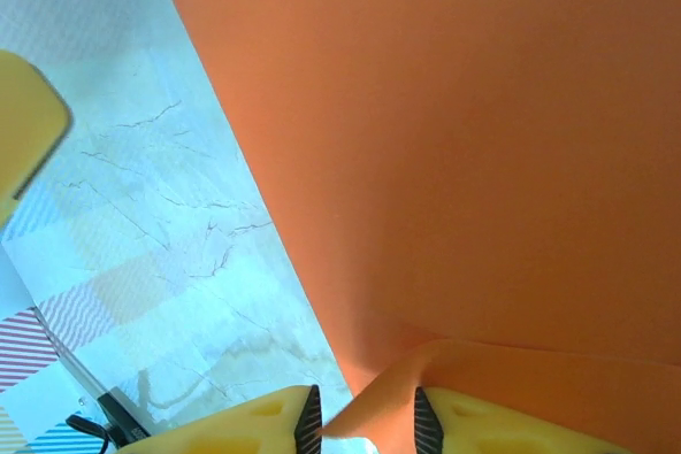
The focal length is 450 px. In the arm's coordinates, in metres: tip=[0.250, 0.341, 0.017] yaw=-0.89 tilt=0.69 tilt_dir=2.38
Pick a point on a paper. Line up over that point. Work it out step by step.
Paper: at (483, 168)
Going straight down, the gripper lands at: (369, 408)
Offset right in the image ≈ 0.016 m
Offset up in the image ≈ 0.054 m
Image right, in the arm's axes = (cos(yaw), sin(yaw)) = (cos(-0.89), sin(-0.89)) = (0.629, -0.777)
Image up, in the arm's axes = (-sin(yaw), cos(yaw)) = (0.777, 0.629)
Move = offset right * image right + offset up * image up = 0.016 * (0.629, -0.777) + 0.054 * (0.777, 0.629) = (0.052, 0.022) m
Target = tip + move = (0.250, 0.341) + (0.052, 0.022) = (0.302, 0.363) m
Distance to move = sqrt(0.052^2 + 0.022^2) = 0.056 m
Lined up before moving (within 0.02 m)? 0.056 >= 0.02, so no
